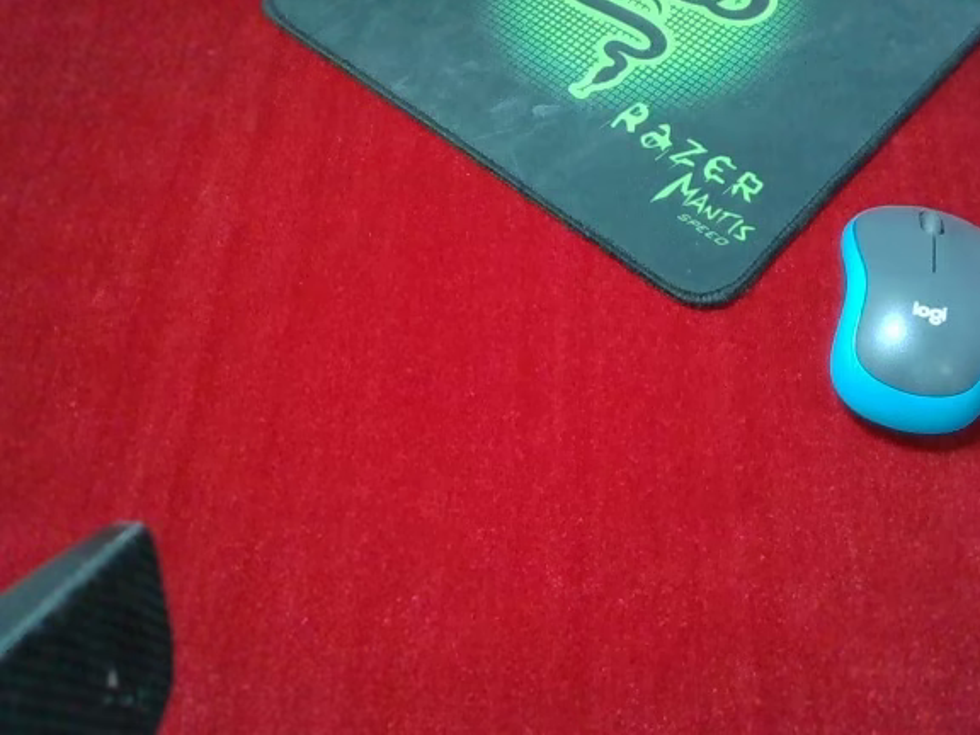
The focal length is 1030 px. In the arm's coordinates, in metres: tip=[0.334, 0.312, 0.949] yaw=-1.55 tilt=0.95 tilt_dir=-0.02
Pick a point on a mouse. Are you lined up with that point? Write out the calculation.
Mouse: at (916, 339)
Going straight down, the gripper lands: below the image
Error right in the image ~ 0.128 m
Error up in the image ~ 0.140 m
Image right, in the arm's axes = (cos(yaw), sin(yaw)) = (cos(-1.55), sin(-1.55)) = (0.021, -1.000)
Image up, in the arm's axes = (-sin(yaw), cos(yaw)) = (1.000, 0.021)
Move = error right * image right + error up * image up = 0.128 * (0.021, -1.000) + 0.140 * (1.000, 0.021) = (0.143, -0.125) m
Goal = tip + move = (0.334, 0.312) + (0.143, -0.125) = (0.477, 0.187) m
Length of the move = sqrt(0.143**2 + (-0.125)**2) = 0.190 m
Lined up (within 0.02 m)? 0.190 >= 0.02, so no
